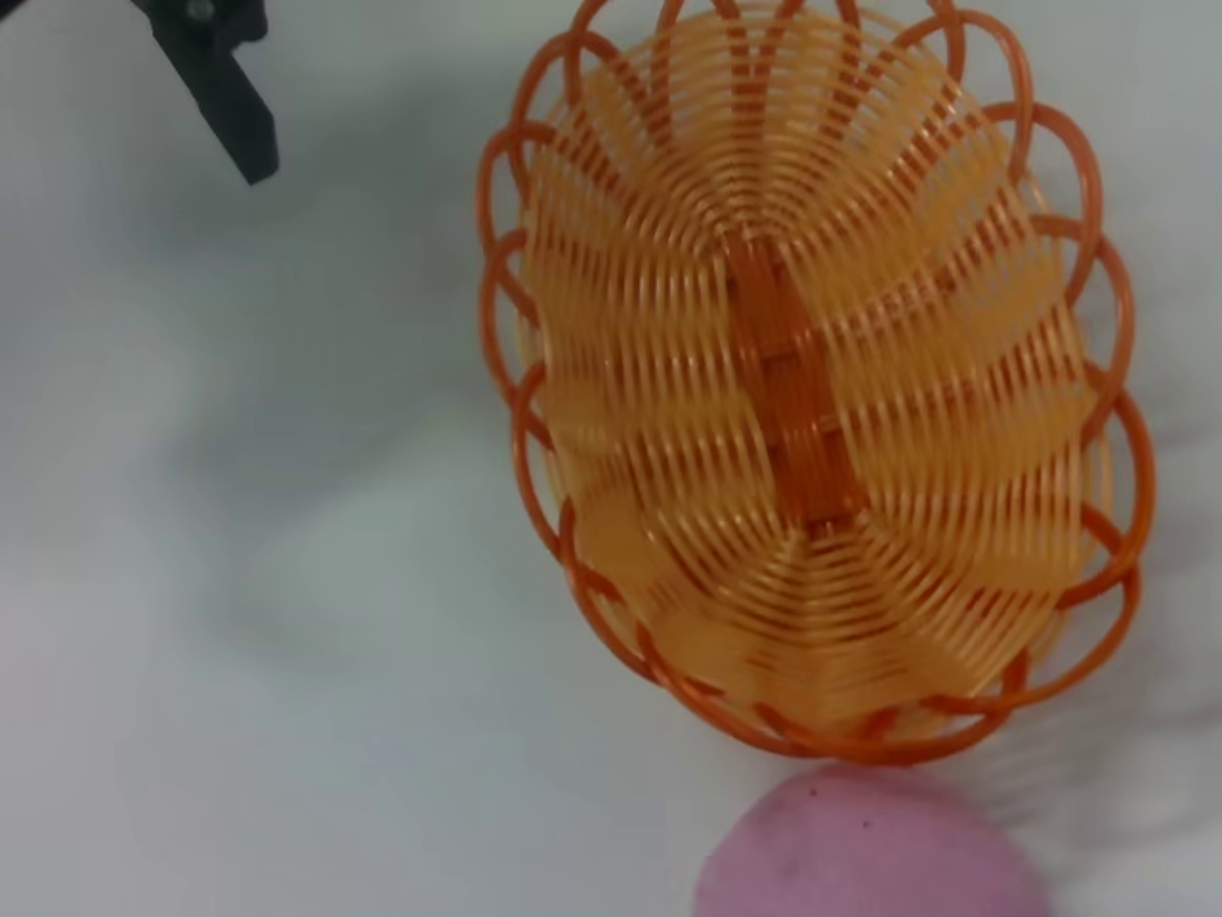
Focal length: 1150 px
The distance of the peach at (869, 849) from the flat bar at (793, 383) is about 10.7 cm.
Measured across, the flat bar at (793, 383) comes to 1.9 cm.
